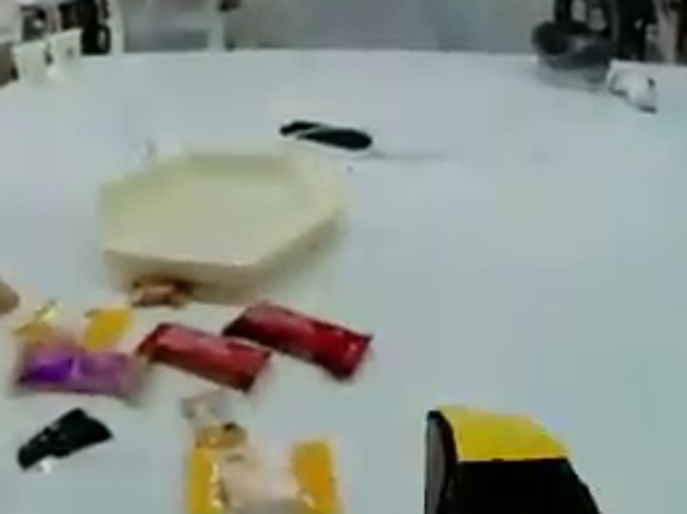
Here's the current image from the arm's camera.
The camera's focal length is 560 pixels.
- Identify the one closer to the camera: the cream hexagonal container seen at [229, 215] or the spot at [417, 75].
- the cream hexagonal container seen at [229, 215]
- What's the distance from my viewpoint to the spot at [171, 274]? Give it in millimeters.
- 406 mm
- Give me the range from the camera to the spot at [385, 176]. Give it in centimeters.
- 58.9 cm
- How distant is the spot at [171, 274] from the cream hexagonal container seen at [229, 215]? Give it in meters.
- 0.108 m
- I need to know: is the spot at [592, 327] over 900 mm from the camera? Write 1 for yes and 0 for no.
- 0
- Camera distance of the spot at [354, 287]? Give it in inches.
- 16.7 in
